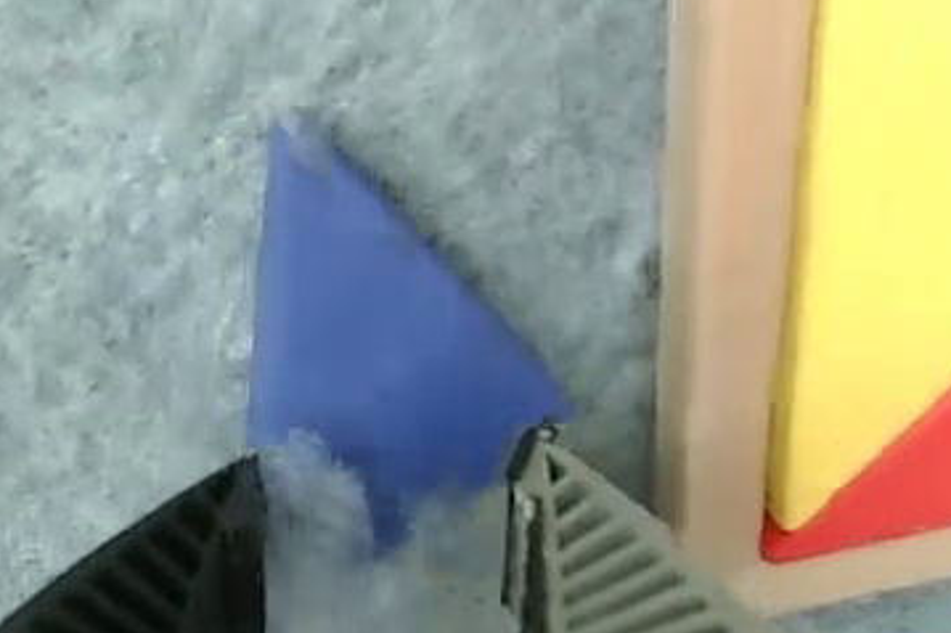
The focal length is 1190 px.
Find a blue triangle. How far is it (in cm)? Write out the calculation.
Location: (388, 364)
Endpoints: (249, 434), (436, 255)
Size in the image = √((436 − 249)² + (434 − 255)²) = 259 px
Real size ≈ 2.9 cm
Distance = focal length × real size ÷ size in the image = 1190 × 2.9 ÷ 259 = 13.3 cm
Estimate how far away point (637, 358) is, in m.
0.137
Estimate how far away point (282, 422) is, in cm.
13.1
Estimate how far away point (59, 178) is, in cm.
11.6
